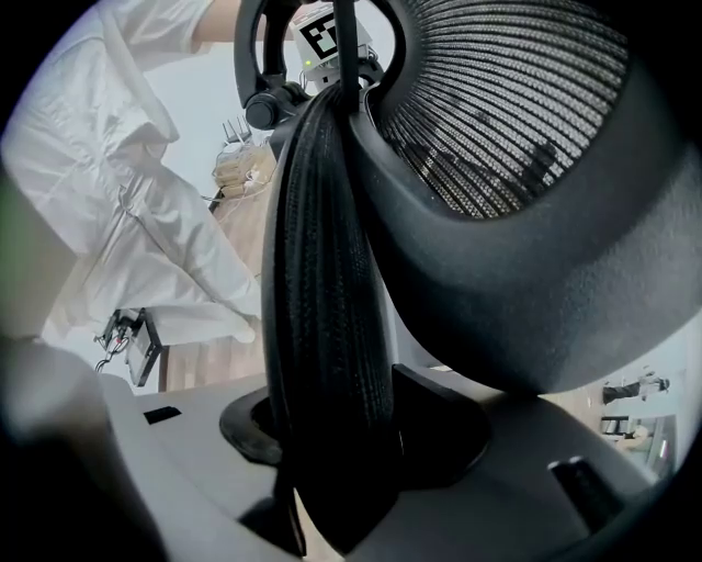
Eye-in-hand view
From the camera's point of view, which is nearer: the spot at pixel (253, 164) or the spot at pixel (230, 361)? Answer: The spot at pixel (230, 361)
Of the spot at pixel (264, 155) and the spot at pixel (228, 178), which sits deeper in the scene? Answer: The spot at pixel (264, 155)
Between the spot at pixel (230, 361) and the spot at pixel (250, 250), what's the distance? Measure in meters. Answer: Around 0.780 metres
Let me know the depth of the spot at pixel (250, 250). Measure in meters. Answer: Around 1.126 metres
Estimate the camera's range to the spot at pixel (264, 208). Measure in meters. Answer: Around 1.265 metres
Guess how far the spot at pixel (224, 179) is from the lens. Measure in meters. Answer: Around 1.178 metres
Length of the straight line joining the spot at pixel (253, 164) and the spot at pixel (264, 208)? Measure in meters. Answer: Around 0.558 metres
